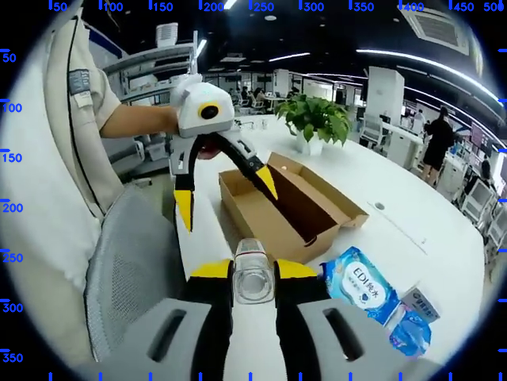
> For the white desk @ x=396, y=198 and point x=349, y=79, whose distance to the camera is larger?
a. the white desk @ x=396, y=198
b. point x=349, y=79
b.
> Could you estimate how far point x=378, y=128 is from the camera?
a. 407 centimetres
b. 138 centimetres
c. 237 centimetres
c.
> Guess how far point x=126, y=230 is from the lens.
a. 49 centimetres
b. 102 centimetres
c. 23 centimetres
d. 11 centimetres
c.
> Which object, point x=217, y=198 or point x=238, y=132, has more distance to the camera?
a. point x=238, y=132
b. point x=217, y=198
b.
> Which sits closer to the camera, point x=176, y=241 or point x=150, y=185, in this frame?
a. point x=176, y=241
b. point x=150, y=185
a.
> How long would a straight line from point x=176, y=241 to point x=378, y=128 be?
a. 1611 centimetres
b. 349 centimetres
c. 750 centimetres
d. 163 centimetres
b.
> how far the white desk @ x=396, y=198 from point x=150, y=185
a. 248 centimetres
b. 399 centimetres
a.
